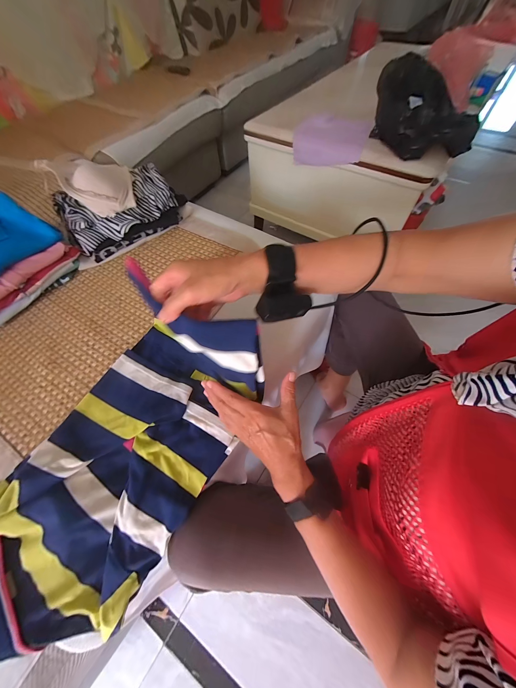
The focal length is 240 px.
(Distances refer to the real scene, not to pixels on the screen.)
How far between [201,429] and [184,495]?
9.0 centimetres

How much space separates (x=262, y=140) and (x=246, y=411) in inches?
38.91

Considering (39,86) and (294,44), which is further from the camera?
(294,44)

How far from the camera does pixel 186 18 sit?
4.245ft

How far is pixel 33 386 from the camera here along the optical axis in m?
0.412

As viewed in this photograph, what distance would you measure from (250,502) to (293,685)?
0.546 m

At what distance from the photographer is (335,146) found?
30.72 inches

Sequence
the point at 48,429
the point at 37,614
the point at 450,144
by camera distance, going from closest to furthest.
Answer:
the point at 37,614 < the point at 48,429 < the point at 450,144

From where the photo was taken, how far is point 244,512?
33.6cm

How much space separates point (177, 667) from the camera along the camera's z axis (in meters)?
0.535

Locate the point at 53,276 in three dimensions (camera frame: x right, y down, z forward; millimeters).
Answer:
(-431, -142, 507)

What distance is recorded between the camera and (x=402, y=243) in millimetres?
299

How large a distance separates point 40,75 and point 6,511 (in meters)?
1.706

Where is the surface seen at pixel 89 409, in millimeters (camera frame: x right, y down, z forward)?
(-267, 105, 381)

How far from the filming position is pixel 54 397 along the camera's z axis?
15.89 inches

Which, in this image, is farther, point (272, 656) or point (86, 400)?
point (272, 656)

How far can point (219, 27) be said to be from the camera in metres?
1.377

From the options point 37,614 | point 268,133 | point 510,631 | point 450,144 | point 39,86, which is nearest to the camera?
point 510,631

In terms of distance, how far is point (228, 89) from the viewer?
1.186 meters

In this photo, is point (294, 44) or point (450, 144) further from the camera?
point (294, 44)

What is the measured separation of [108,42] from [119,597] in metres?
2.053

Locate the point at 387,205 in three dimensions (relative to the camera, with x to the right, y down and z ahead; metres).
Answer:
(0.431, -0.460, 0.800)

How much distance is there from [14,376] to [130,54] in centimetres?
175.5
